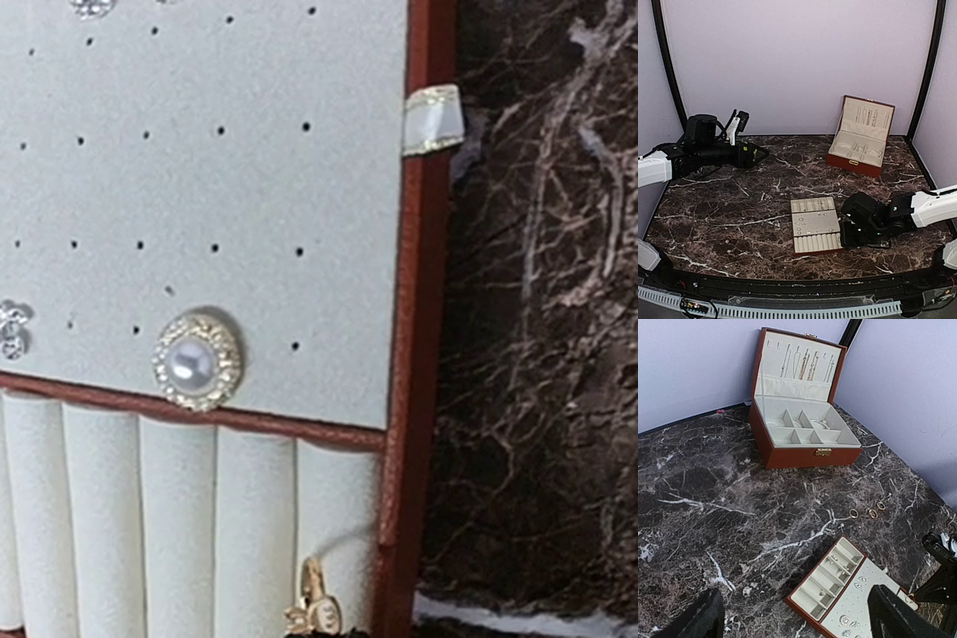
Can you tell how far the tray near column 416, row 236 is from the camera? [cm] No need to be exact. Use a full sentence. -> Along the camera's viewing axis, the tray near column 416, row 236 is 10 cm out.
So how far away from us is the studs near column 194, row 359 in this picture? [cm] No need to be exact. Use a full sentence. -> Along the camera's viewing axis, the studs near column 194, row 359 are 10 cm out.
Where along the depth axis is the point at column 629, row 513, counting from the camera? [cm] No need to be exact. Use a full sentence. -> The point at column 629, row 513 is at a depth of 11 cm.
The tray near column 416, row 236 to the studs near column 194, row 359, how far? [cm] No need to be exact. Use a full sentence. -> The distance from the tray near column 416, row 236 to the studs near column 194, row 359 is 4 cm.
The point at column 45, row 437 is how far from the camera? [cm] No need to be exact. Use a full sentence. -> The camera is separated from the point at column 45, row 437 by 12 cm.
what is distance of the point at column 94, row 66 to the camera
[cm] No need to be exact. Use a full sentence. -> The point at column 94, row 66 lies at roughly 11 cm from the camera.
Along the viewing direction, how far away is the point at column 160, row 224? [cm] No need to be exact. Use a full sentence. -> The camera depth at the point at column 160, row 224 is 11 cm.
Guess how far the point at column 117, row 290 is from the lens. [cm] No need to be exact. Use a full sentence. -> The camera is separated from the point at column 117, row 290 by 11 cm.
